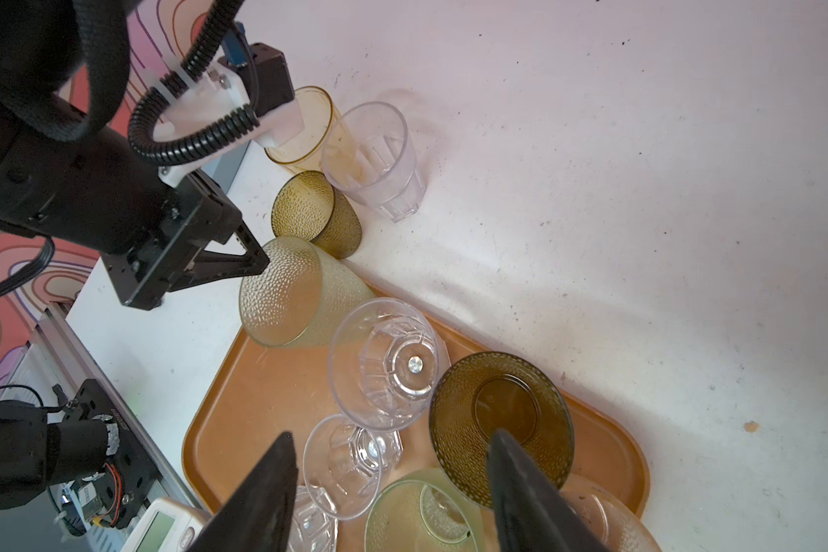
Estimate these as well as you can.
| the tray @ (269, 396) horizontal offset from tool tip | Left 12.3 centimetres. |
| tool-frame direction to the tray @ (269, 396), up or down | Down. |
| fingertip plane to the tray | 19.8 centimetres. |
